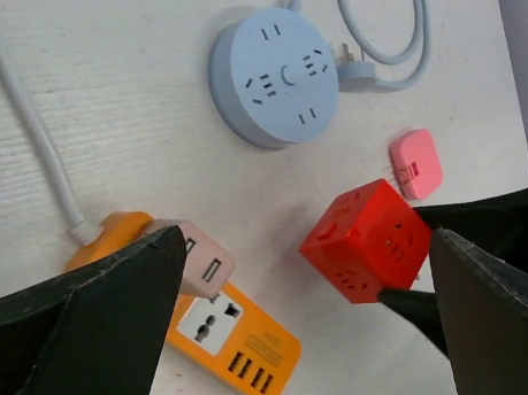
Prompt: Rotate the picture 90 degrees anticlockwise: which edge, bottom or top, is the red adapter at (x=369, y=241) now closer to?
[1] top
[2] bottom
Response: [1] top

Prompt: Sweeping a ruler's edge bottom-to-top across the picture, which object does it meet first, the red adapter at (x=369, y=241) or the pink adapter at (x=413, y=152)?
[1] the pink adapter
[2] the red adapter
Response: [2] the red adapter

